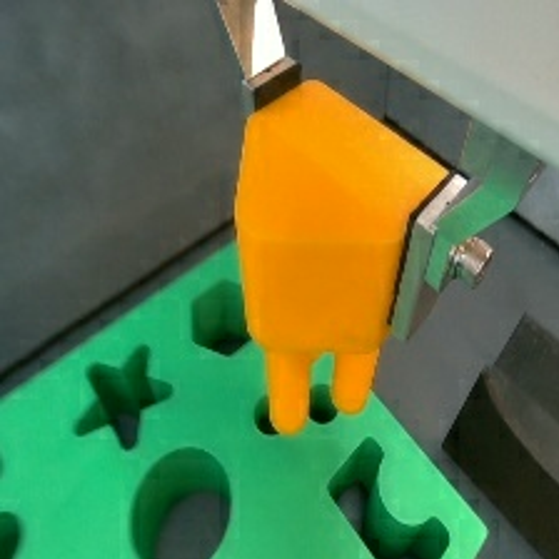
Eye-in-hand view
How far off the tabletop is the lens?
0.257 meters.
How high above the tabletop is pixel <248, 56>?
0.196 meters.
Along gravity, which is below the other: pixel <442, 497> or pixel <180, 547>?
Pixel <180, 547>.
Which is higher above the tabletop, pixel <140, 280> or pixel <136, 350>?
Pixel <136, 350>.
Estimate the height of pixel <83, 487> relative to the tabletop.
0.047 meters.
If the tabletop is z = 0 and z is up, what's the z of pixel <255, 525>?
0.048 meters.
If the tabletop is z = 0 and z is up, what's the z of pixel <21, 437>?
0.046 meters.
